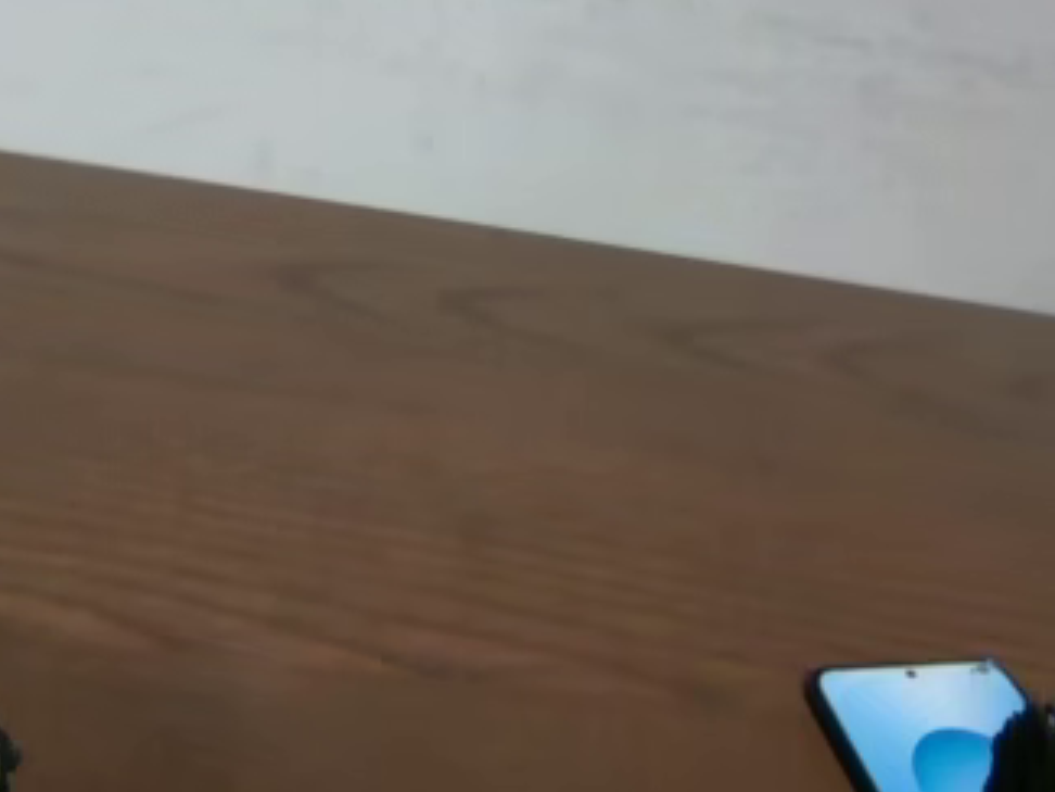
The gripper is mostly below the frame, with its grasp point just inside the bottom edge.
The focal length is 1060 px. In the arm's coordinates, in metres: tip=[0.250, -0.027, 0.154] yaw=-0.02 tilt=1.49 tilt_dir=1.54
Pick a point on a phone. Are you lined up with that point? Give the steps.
Phone: at (910, 715)
Where the gripper would land if lowered straight down: below the image
Error right in the image ≈ 0.166 m
Error up in the image ≈ 0.171 m
Image right, in the arm's axes = (cos(yaw), sin(yaw)) = (cos(-0.02), sin(-0.02)) = (1.000, -0.020)
Image up, in the arm's axes = (-sin(yaw), cos(yaw)) = (0.020, 1.000)
Move = error right * image right + error up * image up = 0.166 * (1.000, -0.020) + 0.171 * (0.020, 1.000) = (0.169, 0.168) m
Target = tip + move = (0.250, -0.027) + (0.169, 0.168) = (0.419, 0.141) m
Distance to move = sqrt(0.169^2 + 0.168^2) = 0.238 m
Lined up (within 0.02 m)? 0.238 >= 0.02, so no
